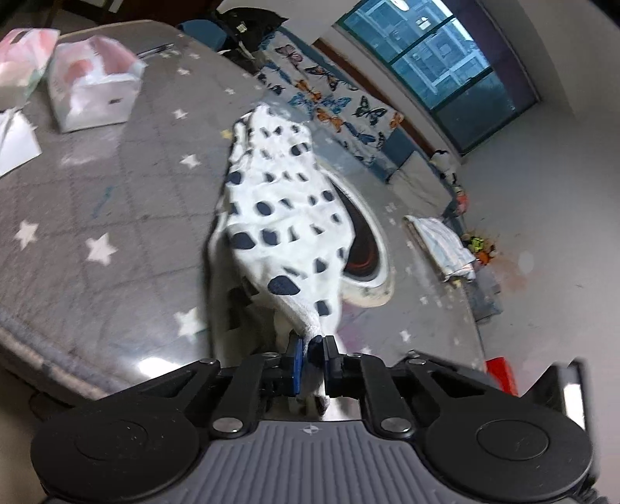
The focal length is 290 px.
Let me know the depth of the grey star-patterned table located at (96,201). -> roughly 0.18 m
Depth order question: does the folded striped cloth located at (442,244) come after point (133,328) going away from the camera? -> yes
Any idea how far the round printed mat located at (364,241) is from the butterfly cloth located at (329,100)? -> roughly 1.68 m
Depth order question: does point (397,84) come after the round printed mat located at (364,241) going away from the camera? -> yes
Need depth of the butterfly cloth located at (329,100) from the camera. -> roughly 1.74 m
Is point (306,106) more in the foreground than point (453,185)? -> yes
